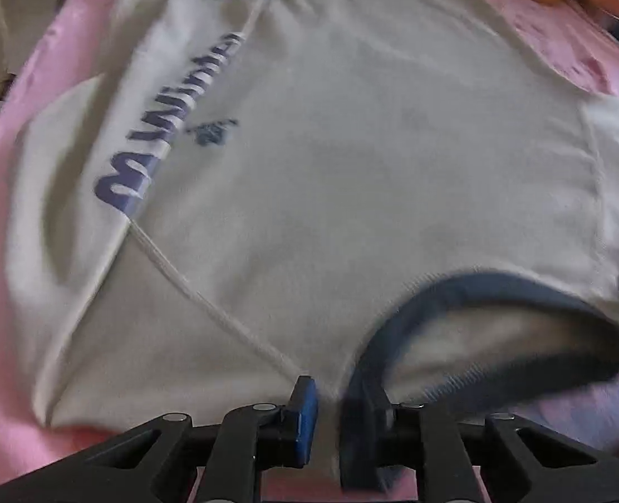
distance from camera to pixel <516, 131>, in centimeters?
About 24.8 centimeters
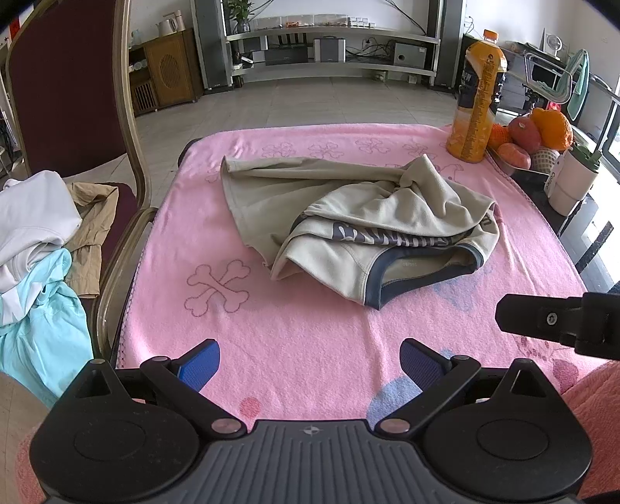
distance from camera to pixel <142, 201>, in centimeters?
About 44.2 centimeters
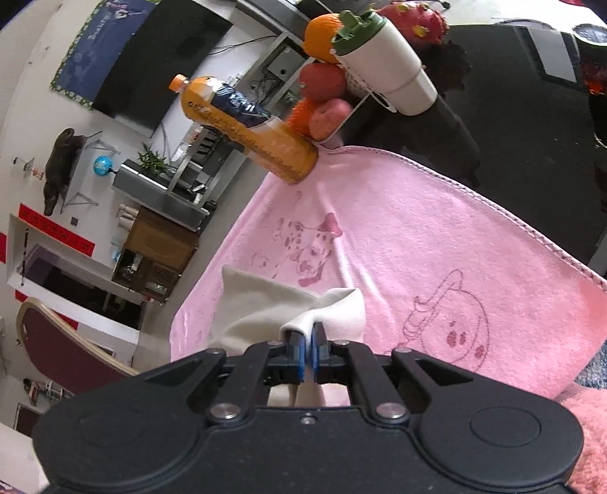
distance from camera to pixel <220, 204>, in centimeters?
About 228.1 centimeters
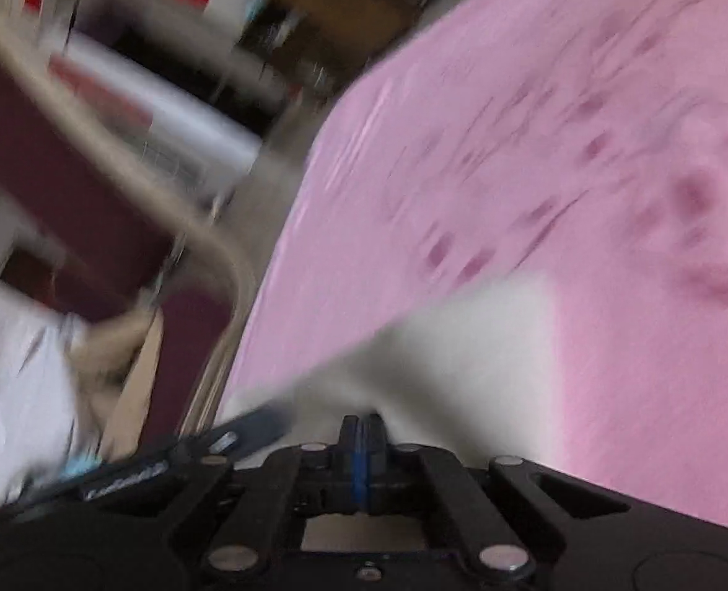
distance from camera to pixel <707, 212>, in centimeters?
About 9.4 centimeters
